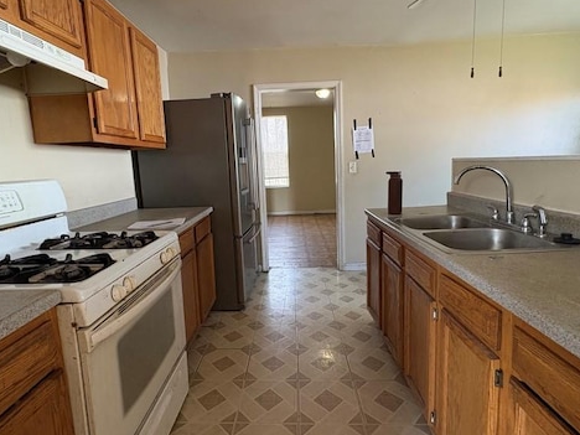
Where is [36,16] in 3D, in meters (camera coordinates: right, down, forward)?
(-1.03, -0.82, 1.29)

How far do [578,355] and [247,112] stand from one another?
3082mm

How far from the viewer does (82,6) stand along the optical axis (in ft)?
5.21

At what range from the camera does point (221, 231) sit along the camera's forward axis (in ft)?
8.84

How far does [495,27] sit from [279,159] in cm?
464

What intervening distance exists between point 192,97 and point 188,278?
85.9 inches

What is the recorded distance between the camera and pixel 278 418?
164cm

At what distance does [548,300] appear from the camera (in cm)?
82

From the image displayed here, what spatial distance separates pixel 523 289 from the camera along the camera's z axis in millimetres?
891

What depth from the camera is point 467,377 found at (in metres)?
1.10

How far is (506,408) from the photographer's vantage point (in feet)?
3.02

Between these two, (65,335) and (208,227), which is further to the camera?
(208,227)

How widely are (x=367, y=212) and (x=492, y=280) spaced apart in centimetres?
139

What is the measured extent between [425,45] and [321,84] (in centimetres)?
115

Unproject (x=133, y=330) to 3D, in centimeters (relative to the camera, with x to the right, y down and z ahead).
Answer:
(-57, 40, 119)

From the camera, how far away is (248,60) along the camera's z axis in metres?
3.39

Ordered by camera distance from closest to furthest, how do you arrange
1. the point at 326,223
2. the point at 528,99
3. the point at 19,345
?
the point at 19,345, the point at 528,99, the point at 326,223

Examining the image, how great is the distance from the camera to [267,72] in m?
3.41

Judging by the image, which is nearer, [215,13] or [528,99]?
[215,13]

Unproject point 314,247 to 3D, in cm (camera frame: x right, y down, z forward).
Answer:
(34, 41, 473)

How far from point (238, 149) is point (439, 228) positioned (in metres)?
1.62

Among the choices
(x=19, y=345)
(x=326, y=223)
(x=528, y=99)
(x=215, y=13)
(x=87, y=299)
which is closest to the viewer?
(x=19, y=345)

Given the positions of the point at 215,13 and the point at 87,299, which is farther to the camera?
the point at 215,13
